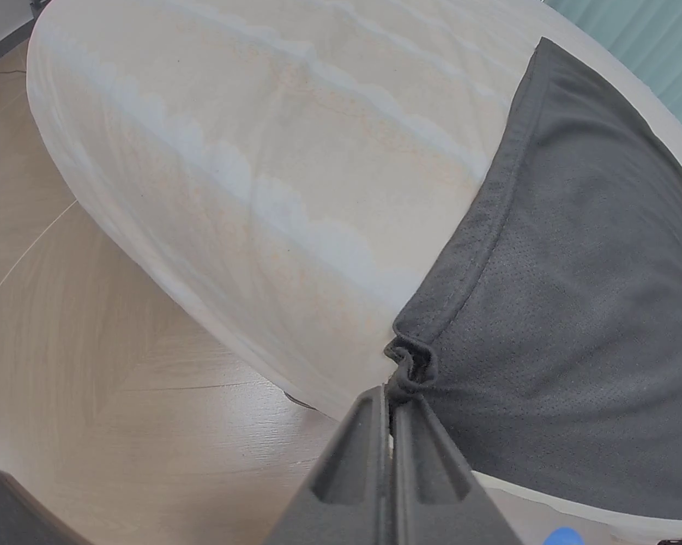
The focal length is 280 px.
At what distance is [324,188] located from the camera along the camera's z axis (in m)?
0.104

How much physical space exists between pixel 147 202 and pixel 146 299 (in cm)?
43.8

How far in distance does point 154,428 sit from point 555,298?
0.566 meters

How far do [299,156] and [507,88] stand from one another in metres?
0.178

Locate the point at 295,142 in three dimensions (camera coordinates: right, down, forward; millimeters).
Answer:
(-20, -52, 108)

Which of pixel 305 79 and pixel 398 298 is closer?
pixel 398 298

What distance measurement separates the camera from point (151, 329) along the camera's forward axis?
0.463m

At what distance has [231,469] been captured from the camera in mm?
405

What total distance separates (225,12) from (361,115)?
13.2cm

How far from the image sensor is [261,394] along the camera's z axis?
1.498ft

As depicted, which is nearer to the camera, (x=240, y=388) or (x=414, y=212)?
(x=414, y=212)

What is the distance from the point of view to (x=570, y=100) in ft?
0.568

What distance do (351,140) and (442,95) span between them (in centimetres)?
7.6

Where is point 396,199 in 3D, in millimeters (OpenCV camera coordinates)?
(21, -28, 106)

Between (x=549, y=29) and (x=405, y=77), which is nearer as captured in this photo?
(x=405, y=77)

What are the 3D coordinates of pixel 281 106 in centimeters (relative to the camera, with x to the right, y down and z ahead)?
(-2.8, -7.2, 11.4)

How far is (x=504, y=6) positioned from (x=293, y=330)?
58.2 centimetres

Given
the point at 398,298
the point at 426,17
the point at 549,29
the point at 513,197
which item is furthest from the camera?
the point at 549,29

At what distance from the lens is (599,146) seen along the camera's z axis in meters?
0.153

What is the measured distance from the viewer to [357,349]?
104mm

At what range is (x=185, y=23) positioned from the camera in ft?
0.425

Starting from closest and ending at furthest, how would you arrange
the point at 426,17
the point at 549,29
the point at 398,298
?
the point at 398,298 < the point at 426,17 < the point at 549,29

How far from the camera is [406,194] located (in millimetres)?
107
